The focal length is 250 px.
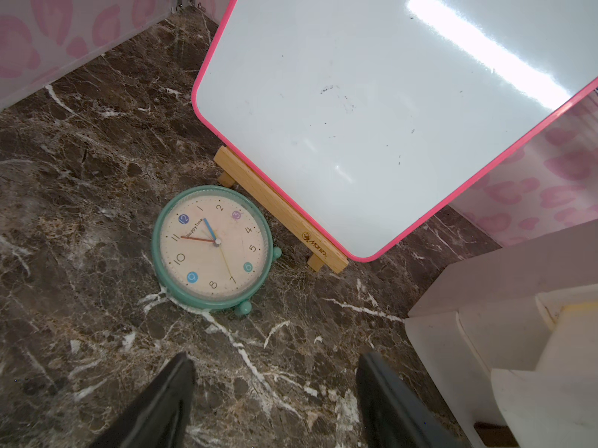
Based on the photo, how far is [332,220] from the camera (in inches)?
11.14

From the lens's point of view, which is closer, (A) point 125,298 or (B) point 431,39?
(B) point 431,39

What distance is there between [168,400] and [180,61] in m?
0.439

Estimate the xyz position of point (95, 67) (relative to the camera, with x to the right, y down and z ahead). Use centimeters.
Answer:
(-26.1, -18.9, 29.7)

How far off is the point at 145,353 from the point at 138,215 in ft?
0.427

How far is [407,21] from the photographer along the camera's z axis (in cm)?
20.1

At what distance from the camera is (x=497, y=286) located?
31.7 centimetres

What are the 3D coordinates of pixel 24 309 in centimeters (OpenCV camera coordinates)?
(-22.6, 6.6, 18.6)

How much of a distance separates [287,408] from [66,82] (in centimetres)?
42.6

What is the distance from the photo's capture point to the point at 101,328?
206mm

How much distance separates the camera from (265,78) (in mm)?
238

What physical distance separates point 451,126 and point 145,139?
32.5 centimetres

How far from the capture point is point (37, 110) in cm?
24.5

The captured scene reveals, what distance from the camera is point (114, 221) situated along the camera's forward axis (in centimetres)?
24.3

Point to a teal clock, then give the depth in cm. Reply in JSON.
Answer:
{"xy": [212, 248], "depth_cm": 25.2}

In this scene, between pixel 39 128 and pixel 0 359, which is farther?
pixel 39 128

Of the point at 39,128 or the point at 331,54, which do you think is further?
the point at 39,128

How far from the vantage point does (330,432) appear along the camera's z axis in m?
0.269
